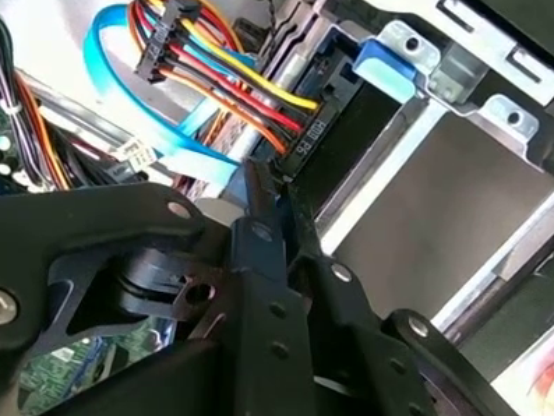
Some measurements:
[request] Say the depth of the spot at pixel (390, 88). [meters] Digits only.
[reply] 0.150
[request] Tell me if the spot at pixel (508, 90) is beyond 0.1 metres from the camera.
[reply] Yes.
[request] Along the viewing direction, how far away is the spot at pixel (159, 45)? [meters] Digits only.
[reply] 0.150
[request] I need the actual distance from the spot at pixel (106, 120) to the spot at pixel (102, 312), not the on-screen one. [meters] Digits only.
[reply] 0.223
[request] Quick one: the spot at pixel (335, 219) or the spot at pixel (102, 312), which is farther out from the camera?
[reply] spot at pixel (335, 219)
